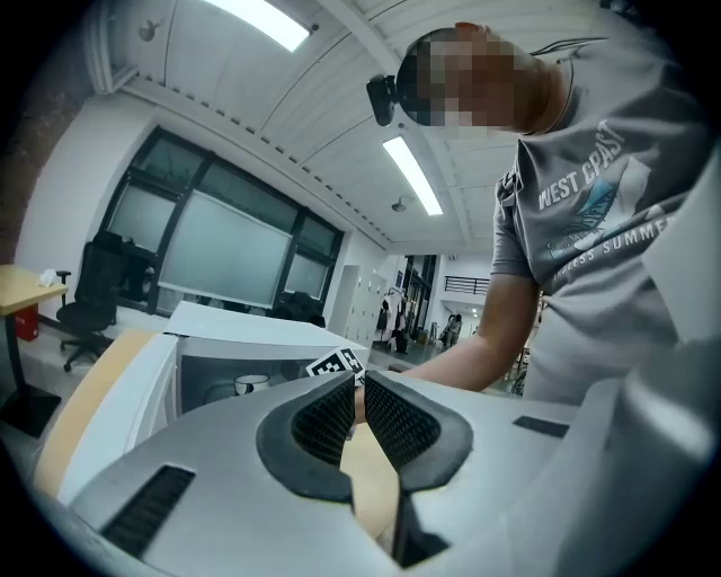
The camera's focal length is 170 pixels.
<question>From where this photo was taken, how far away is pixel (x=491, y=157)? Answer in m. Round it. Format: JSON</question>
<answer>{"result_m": 1.3}</answer>
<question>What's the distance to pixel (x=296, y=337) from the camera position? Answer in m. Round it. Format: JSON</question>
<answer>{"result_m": 0.4}</answer>
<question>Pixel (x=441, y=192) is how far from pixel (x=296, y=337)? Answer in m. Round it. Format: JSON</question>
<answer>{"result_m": 2.6}</answer>
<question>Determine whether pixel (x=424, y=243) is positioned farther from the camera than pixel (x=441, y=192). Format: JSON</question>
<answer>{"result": true}</answer>
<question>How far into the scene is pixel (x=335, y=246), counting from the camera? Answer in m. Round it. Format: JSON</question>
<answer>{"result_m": 3.5}</answer>
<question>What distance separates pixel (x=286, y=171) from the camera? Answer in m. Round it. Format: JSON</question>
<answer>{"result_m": 2.1}</answer>
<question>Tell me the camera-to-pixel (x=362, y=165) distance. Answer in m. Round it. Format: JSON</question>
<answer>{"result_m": 2.0}</answer>
